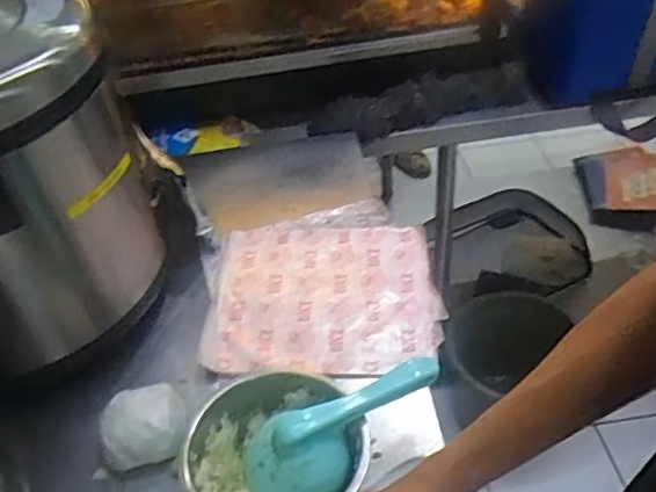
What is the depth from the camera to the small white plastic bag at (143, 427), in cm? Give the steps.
Edge pixels: (143, 386), (143, 466)
Physical size across the line of sight ≈ 8.2 cm
Apparent size = 466 − 386 = 80 px
Focal length ≈ 650 px
Depth = focal length × physical size ÷ apparent size = 650 × 8.2 ÷ 80 = 66.6 cm
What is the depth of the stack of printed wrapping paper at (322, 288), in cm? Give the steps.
Edge pixels: (207, 313), (445, 316)
Physical size across the line of sight ≈ 30.1 cm
Apparent size = √((445 − 207)² + (316 − 313)²) = 238 px
Depth = focal length × physical size ÷ apparent size = 650 × 30.1 ÷ 238 = 82.2 cm
